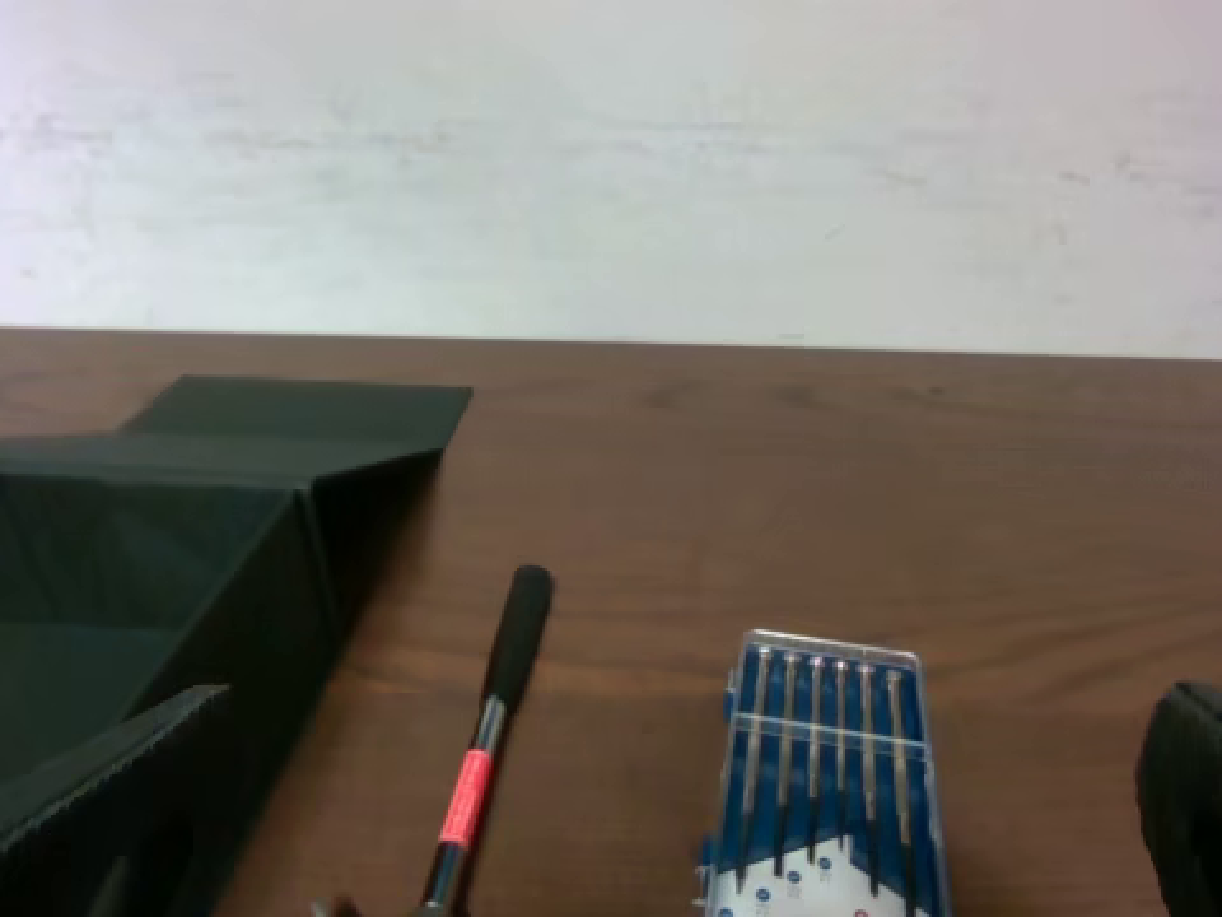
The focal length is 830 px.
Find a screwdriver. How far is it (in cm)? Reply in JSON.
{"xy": [892, 676], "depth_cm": 32.7}
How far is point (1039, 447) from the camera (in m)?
0.507
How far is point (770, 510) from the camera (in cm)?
44.1
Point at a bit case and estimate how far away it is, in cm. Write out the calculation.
Position in the image: (821, 844)
Edges: (721, 774), (933, 774)
Apparent size = 933 - 721 = 212 px
Real size ≈ 7.4 cm
Depth = focal length × real size / apparent size = 830 × 7.4 / 212 = 29.0 cm
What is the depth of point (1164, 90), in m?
0.523
